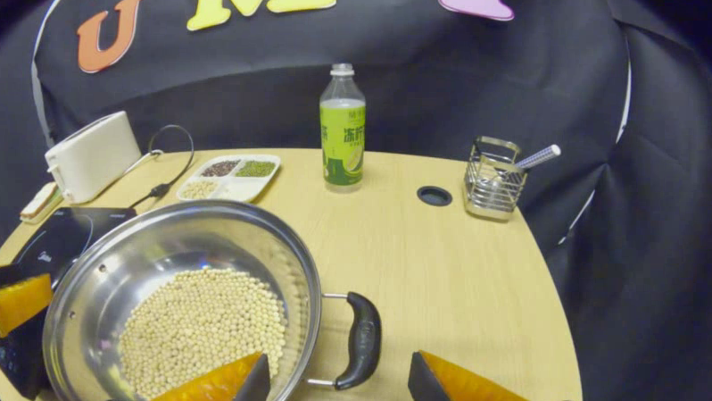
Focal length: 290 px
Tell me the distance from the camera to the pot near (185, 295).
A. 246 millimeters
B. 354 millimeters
A
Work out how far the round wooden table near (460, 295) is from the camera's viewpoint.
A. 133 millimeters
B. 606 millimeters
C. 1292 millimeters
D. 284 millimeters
D
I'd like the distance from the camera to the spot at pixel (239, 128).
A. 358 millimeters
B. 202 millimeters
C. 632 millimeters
C
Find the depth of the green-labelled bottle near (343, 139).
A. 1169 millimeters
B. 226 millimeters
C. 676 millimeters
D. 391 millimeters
D
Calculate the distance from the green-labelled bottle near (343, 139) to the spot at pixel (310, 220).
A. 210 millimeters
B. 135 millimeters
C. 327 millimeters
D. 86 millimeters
B
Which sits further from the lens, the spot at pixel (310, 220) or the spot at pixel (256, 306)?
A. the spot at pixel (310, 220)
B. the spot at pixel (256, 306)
A
